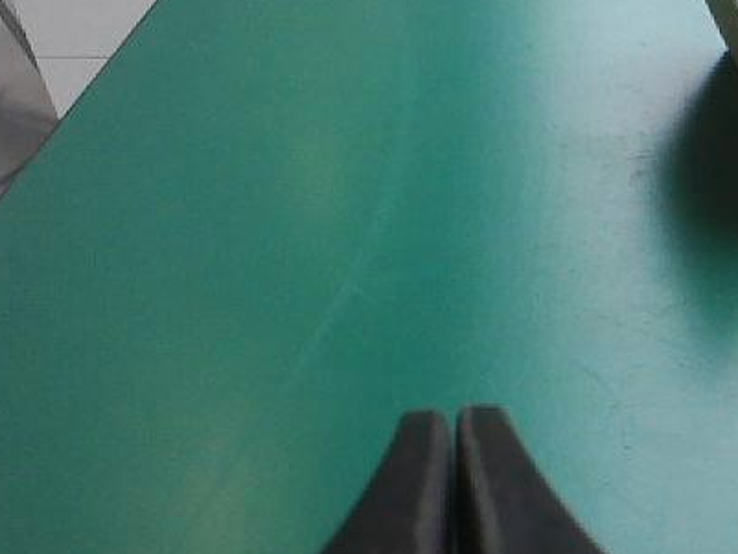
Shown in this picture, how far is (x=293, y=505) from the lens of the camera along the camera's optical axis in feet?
1.079

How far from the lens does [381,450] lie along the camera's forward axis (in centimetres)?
34.1

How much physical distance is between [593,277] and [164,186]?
22.6 cm

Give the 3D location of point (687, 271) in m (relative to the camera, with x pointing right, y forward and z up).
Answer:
(0.139, 0.388, 0.002)

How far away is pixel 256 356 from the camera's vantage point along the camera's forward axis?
0.383 m

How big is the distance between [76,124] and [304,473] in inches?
11.47

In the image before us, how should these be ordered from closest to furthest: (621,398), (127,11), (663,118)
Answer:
(621,398) → (663,118) → (127,11)

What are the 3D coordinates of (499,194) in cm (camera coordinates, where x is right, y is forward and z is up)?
(6.4, 44.3, 4.1)

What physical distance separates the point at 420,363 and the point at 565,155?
15.5 centimetres

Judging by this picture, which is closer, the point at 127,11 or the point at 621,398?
the point at 621,398

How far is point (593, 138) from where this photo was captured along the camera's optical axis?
0.467 metres

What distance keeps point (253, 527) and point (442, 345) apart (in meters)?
0.104

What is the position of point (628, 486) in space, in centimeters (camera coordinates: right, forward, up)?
(9.0, 31.5, -7.3)

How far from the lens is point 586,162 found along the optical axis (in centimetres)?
45.2

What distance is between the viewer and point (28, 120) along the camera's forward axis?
225.5 centimetres

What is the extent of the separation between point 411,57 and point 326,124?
81 mm

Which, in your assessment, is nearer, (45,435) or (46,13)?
(45,435)

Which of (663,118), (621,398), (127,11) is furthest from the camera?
(127,11)

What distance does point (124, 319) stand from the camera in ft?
1.344

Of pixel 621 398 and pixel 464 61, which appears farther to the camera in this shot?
pixel 464 61

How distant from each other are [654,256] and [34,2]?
4.827 feet

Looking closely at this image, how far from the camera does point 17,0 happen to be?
1606 millimetres

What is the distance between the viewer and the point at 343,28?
586 millimetres
